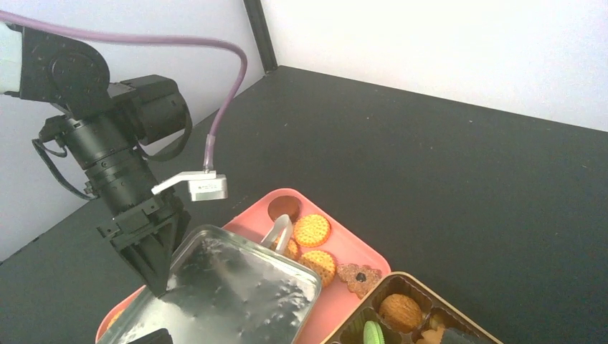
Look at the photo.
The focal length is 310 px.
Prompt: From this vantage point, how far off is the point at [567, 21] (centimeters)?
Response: 41.1cm.

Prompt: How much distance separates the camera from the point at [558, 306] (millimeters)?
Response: 297mm.

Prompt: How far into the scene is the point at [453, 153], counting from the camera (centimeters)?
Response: 46.8cm.

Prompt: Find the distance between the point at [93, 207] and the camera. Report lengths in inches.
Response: 21.6in.

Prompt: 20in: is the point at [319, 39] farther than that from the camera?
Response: Yep.

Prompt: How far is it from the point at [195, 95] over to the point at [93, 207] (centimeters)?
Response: 33.0cm.

